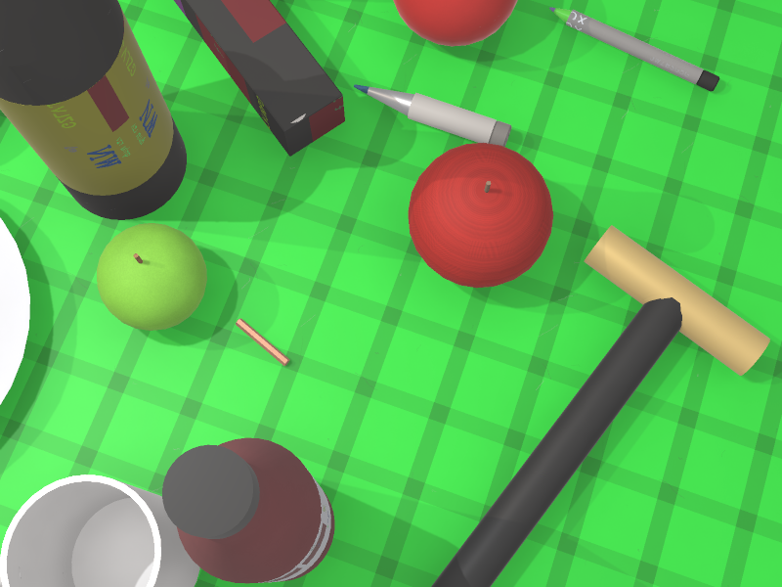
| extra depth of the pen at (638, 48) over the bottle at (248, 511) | 295 mm |
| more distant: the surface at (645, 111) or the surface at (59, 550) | The surface at (645, 111) |
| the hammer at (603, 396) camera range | 537 mm |
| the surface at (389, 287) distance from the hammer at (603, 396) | 140 mm |
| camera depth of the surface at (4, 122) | 610 mm |
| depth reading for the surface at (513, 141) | 608 mm |
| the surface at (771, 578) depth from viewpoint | 535 mm |
